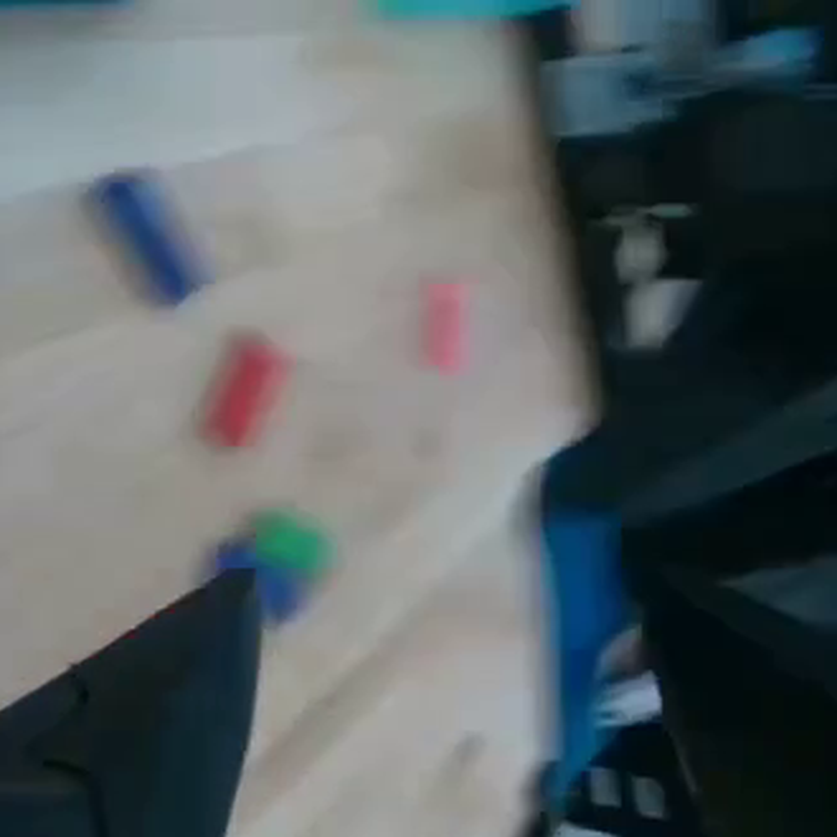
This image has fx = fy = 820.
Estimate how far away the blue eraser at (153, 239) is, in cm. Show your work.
Real span: about 5.0 cm
Edge pixels: (113, 176), (189, 296)
Span in the image = sqrt((189 - 113)^2 + (296 - 176)^2) = 142 px
Depth = focal length * real span / span in the image = 820 * 5.0 / 142 = 28.9 cm
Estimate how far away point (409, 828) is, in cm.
42.1
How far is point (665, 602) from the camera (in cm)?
10.1
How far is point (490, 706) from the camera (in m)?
0.489
